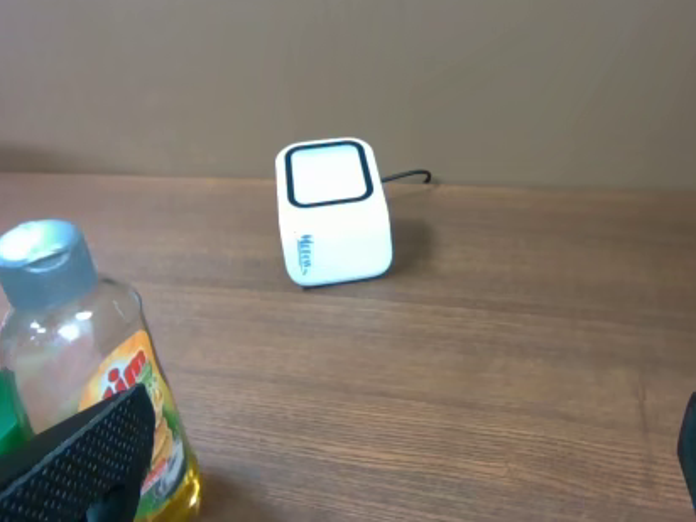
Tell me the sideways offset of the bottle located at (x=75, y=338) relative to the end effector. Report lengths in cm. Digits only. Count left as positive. 13.5
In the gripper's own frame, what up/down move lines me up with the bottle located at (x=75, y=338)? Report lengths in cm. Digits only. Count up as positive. -6.1
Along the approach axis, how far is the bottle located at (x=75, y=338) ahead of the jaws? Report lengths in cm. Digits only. 10.2
